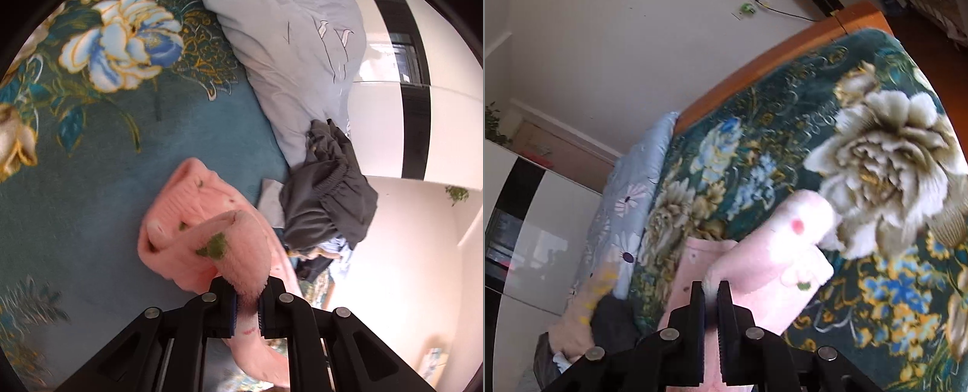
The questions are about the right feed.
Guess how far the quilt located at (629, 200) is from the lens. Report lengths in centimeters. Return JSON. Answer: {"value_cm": 77}
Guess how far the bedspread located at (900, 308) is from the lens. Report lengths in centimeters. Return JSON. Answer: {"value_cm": 17}
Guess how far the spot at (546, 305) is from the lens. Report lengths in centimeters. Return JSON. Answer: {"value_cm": 124}
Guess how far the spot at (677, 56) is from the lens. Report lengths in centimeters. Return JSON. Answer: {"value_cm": 168}
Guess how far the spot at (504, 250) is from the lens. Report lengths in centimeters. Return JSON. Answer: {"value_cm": 112}
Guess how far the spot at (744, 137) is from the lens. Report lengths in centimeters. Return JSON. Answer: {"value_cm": 51}
